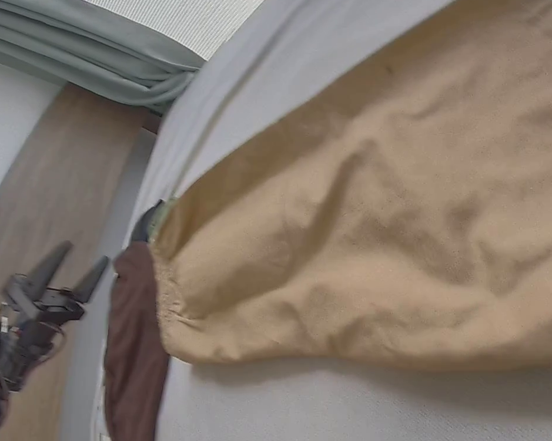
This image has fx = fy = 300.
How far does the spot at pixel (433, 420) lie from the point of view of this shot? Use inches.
Roughly 4.7 in.
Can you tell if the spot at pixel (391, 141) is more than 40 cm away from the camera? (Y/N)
N.
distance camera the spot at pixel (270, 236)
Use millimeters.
Roughly 251 mm.
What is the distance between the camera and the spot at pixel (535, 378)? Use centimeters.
Roughly 9.3 cm.
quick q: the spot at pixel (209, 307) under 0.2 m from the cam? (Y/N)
N.
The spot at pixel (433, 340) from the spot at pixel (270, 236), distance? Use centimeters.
Roughly 15.7 cm.
